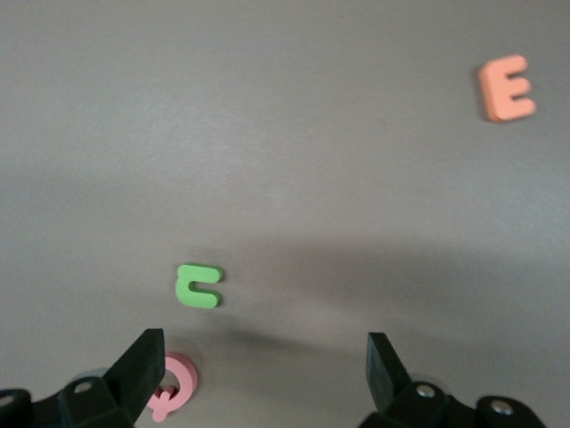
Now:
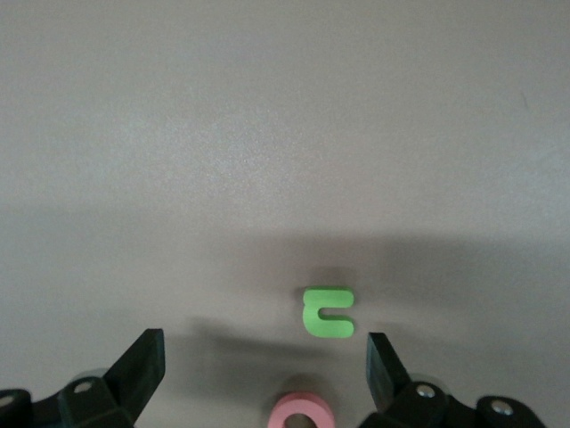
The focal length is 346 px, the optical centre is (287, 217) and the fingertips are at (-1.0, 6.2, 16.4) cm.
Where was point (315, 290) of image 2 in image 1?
[189, 265]
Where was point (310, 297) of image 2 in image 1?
[183, 271]
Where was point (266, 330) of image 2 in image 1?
[145, 295]
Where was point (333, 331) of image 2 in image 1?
[199, 301]
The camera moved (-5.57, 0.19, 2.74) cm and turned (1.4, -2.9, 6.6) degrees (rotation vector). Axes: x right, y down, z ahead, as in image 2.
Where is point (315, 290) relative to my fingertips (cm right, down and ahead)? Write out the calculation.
Same point in image 1: (189, 265)
Lens distortion: small
With the camera's turn undone = (189, 265) rotated by (-1.4, 2.9, -6.6) degrees = (214, 283)
Shift in x = 214 - 315 = -101 px
Pixels from centre = 214 - 287 = -73 px
Depth = (focal length * move right - pixels from centre * move ahead) / shift = (346 * (-5.57) - (-73) * 2.74) / (-101) = (-1927.22 - (-200.02)) / (-101) = -1727.2 / (-101) = 17.1 cm
Right of the camera = (x - centre x) * depth / focal length = (315 - 287) * 17.1 / 346 = 1.4 cm
Down from the camera = (y - centre y) * depth / focal length = (290 - 217) * 17.1 / 346 = 3.6 cm
Offset = (right, down, depth) - fingertips = (1.4, 3.6, 17.1) - (-1.0, 6.2, 16.4) = (2.4, -2.6, 0.7) cm
If I closed now, would that point be between the fingertips? no
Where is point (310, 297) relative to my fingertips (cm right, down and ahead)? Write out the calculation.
Same point in image 1: (183, 271)
Lens distortion: small
With the camera's turn undone = (183, 271) rotated by (-1.4, 2.9, -6.6) degrees = (209, 289)
Shift in x = 209 - 310 = -101 px
Pixels from centre = 209 - 287 = -78 px
Depth = (focal length * move right - pixels from centre * move ahead) / shift = (346 * (-5.57) - (-78) * 2.74) / (-101) = (-1927.22 - (-213.72)) / (-101) = -1713.5 / (-101) = 17.0 cm
Right of the camera = (x - centre x) * depth / focal length = (310 - 287) * 17.0 / 346 = 1.1 cm
Down from the camera = (y - centre y) * depth / focal length = (297 - 217) * 17.0 / 346 = 3.9 cm
Offset = (right, down, depth) - fingertips = (1.1, 3.9, 17.0) - (-1.0, 6.2, 16.4) = (2.1, -2.3, 0.6) cm
If I closed now, would that point be between the fingertips? no
